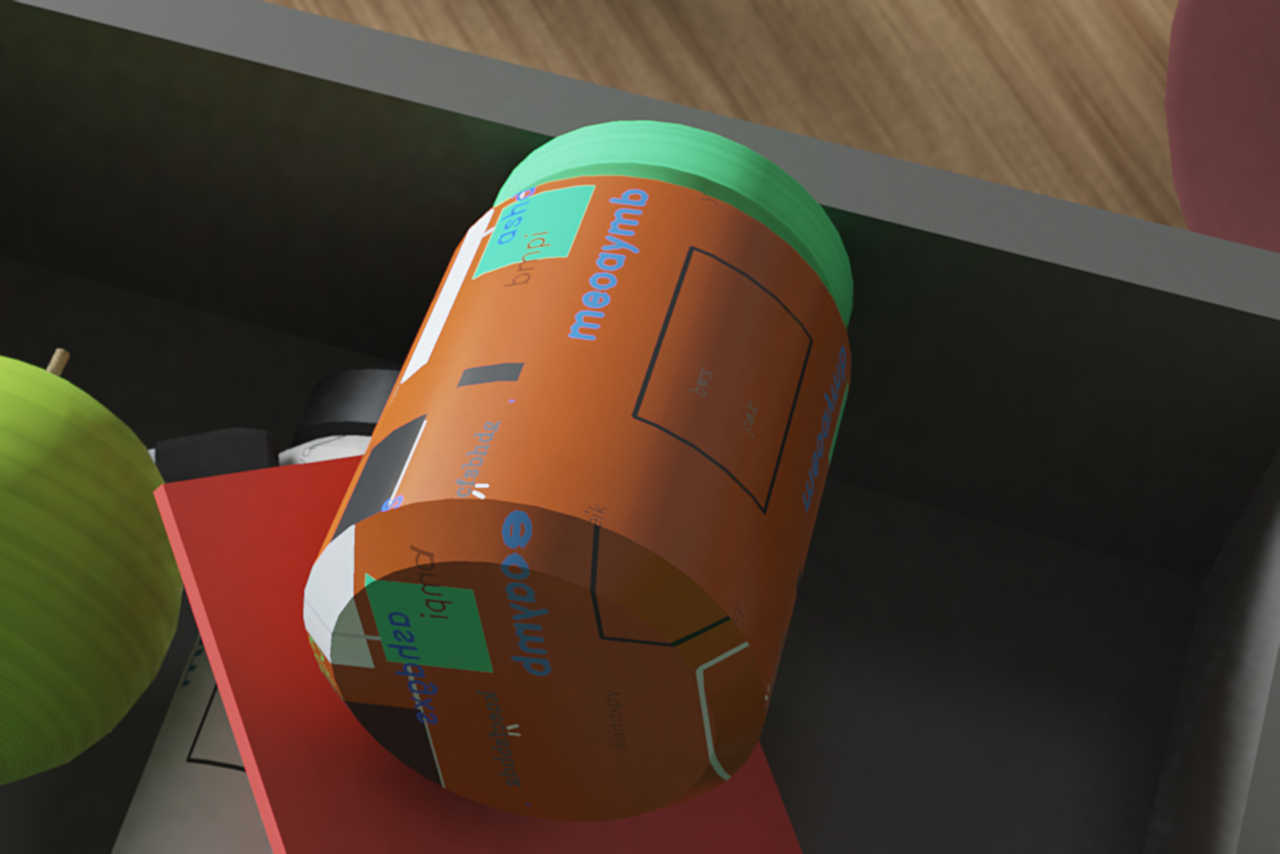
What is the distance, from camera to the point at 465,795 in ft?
1.168

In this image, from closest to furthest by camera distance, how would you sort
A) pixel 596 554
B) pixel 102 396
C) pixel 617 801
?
pixel 596 554 < pixel 617 801 < pixel 102 396

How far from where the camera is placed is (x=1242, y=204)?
0.504 meters

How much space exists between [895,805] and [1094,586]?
6.3 cm

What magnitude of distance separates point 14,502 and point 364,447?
0.077 metres

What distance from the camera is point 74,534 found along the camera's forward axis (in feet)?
1.215

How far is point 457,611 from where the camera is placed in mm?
325

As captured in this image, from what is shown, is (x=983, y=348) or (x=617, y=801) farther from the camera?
(x=983, y=348)

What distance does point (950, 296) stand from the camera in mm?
406

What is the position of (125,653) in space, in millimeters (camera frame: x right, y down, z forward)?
(-84, 37, 381)

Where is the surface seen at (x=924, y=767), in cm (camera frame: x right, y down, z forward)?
(5.7, 6.9, 47.1)

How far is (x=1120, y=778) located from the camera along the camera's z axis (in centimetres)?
46.9

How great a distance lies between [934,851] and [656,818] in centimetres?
9.1

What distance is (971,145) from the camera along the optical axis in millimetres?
531

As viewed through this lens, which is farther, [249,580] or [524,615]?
[249,580]

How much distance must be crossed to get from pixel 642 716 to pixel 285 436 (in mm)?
192

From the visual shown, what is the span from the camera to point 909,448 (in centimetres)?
46.9
